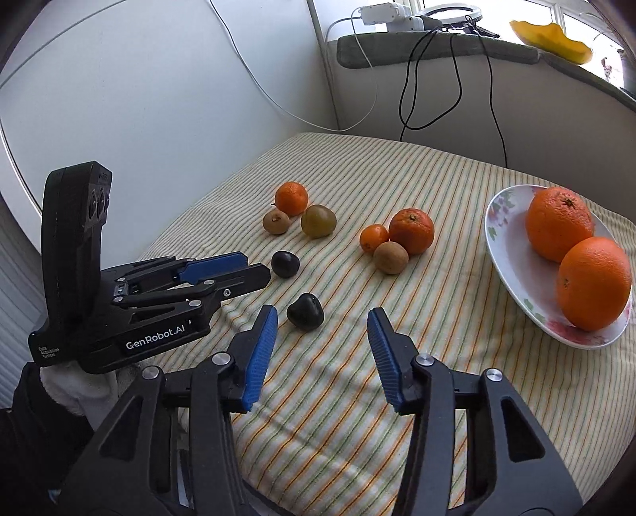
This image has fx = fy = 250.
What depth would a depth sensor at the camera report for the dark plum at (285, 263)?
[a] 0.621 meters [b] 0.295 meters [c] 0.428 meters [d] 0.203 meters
[d]
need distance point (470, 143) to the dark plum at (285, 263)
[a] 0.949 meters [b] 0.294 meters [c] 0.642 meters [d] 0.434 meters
[d]
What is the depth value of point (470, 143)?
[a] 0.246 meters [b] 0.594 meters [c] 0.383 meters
[c]
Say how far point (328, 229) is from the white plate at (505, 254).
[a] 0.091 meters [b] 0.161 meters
[b]
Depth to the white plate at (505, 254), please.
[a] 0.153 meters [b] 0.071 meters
[a]
